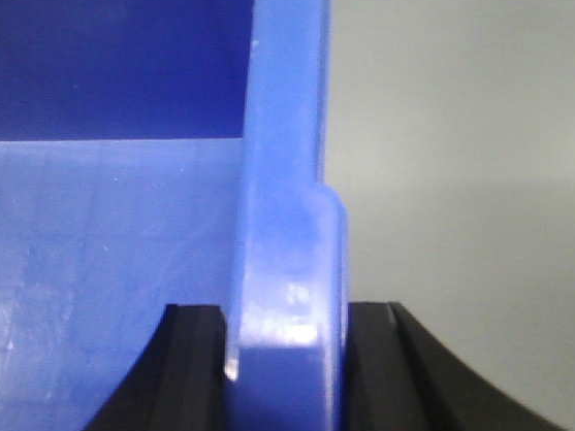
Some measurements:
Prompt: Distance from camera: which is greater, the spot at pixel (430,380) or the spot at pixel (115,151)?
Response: the spot at pixel (115,151)

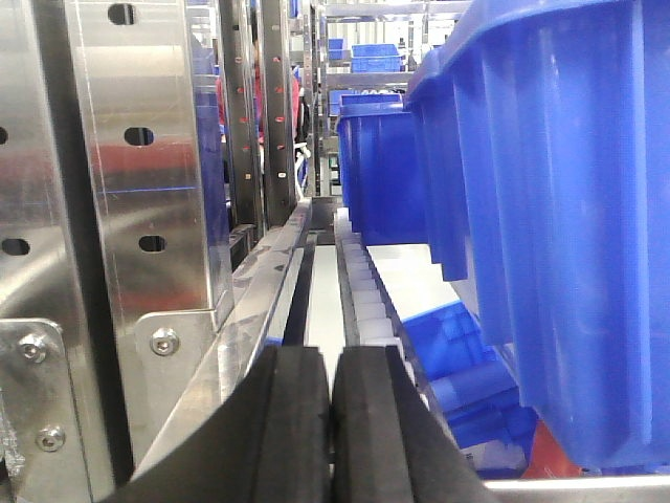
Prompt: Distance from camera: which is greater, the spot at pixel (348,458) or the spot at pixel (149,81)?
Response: the spot at pixel (149,81)

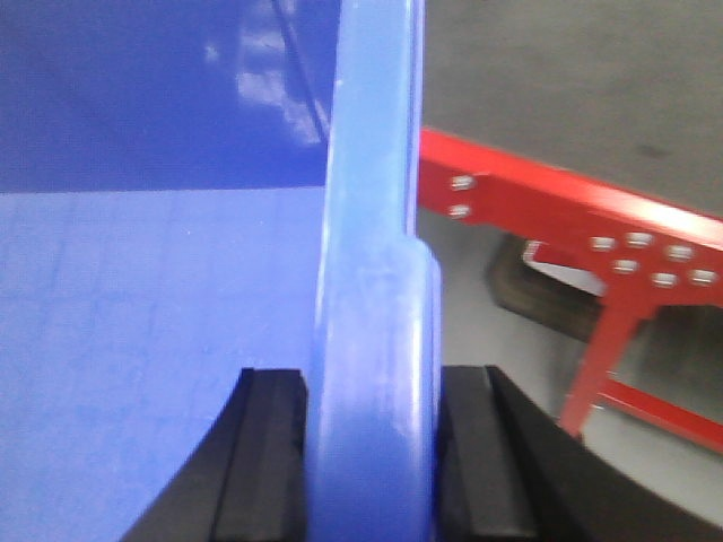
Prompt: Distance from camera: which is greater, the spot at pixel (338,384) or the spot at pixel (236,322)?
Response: the spot at pixel (236,322)

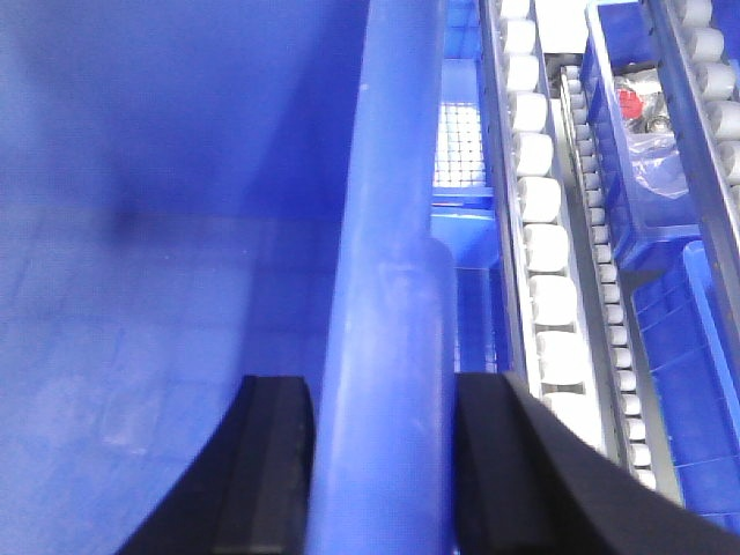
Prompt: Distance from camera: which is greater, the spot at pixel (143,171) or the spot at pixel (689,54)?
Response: the spot at pixel (689,54)

